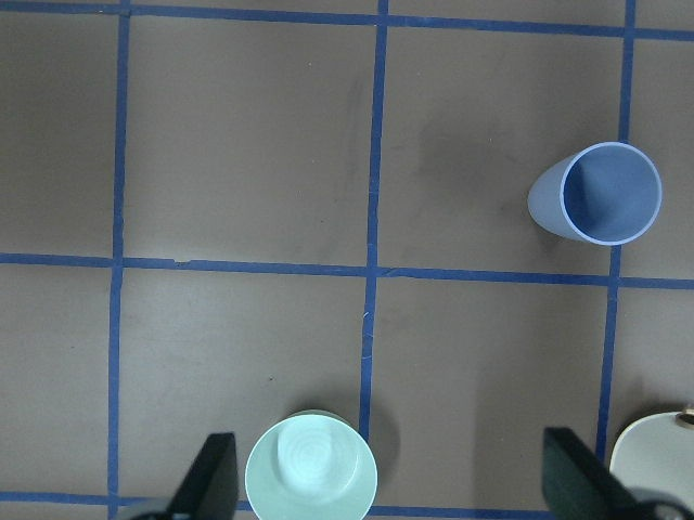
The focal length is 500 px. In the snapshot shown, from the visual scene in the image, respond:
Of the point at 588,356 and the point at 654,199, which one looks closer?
the point at 654,199

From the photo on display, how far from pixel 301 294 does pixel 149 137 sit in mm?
208

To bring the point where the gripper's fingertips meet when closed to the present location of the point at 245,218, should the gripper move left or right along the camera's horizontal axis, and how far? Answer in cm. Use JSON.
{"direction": "left", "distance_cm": 11.1}

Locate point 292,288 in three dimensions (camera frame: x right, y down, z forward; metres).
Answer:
(-0.055, 0.028, 0.488)

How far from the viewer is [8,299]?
0.485 m

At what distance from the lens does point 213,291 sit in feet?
1.598

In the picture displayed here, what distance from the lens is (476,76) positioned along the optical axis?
0.478 m

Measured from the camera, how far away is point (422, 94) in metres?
0.478

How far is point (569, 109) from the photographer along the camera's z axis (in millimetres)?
481

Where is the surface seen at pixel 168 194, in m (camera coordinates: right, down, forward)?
(-0.172, -0.063, 0.481)

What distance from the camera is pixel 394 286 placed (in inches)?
19.24

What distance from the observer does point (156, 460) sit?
49.6 cm

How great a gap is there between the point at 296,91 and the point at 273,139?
1.96 inches

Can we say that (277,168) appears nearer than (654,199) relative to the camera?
No

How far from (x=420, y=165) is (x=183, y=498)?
1.349 ft

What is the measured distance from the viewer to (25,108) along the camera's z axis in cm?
47.5

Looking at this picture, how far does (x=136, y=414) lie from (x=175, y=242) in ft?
0.570

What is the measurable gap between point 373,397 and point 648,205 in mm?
293

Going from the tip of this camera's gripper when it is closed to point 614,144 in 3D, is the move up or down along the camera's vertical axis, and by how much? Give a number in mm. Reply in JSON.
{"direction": "up", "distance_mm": 144}

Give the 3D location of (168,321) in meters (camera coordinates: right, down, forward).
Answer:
(-0.175, 0.059, 0.488)

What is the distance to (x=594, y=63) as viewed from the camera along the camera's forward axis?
479mm

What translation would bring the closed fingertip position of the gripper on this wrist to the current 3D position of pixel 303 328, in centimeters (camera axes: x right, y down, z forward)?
(-5.7, 0.9, 33.0)

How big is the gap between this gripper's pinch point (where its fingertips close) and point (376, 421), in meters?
0.351

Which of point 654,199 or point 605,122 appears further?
point 605,122

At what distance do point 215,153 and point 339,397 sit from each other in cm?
26.4
